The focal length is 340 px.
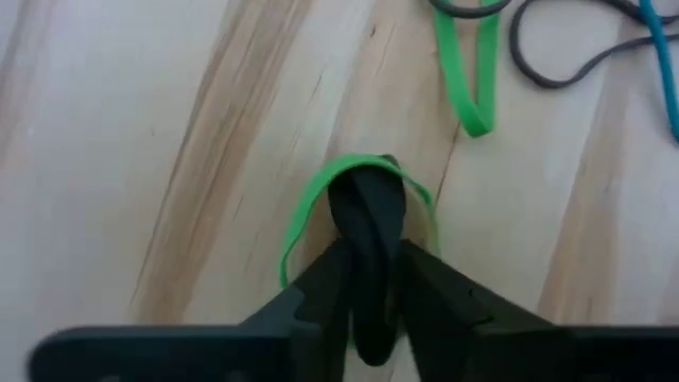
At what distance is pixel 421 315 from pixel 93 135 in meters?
0.107

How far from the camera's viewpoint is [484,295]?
0.226 ft

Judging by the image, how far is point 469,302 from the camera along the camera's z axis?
6.6 cm

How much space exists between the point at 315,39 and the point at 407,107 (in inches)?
1.47

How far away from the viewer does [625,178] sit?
124 mm

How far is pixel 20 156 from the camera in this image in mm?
101

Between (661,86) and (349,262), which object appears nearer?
(349,262)

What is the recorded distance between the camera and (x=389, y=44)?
11.4 centimetres

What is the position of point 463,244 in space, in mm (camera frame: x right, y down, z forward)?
(41, 17, 117)

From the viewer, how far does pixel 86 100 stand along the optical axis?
103 millimetres

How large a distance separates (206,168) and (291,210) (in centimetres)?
3.0

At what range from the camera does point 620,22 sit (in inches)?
4.85

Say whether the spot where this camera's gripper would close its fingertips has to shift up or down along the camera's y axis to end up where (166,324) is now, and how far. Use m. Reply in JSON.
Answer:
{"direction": "down", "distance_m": 0.021}

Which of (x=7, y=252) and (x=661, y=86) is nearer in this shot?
(x=7, y=252)

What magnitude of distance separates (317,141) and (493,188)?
62 mm

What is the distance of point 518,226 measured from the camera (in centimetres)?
11.9

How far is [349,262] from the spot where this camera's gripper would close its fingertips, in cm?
2.2

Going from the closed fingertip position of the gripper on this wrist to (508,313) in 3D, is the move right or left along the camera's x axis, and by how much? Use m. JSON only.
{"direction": "right", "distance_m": 0.020}

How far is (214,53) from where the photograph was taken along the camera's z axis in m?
0.108

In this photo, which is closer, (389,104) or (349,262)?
(349,262)

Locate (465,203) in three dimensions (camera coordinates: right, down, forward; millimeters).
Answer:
(42, 3, 117)

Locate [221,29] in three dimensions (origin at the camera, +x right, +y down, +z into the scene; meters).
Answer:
(-0.038, -0.052, 0.108)

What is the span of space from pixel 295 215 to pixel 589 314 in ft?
0.364

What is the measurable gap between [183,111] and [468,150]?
9.4 cm

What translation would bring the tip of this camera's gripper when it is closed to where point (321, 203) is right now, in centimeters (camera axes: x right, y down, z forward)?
(-1.7, -1.6, 0.1)
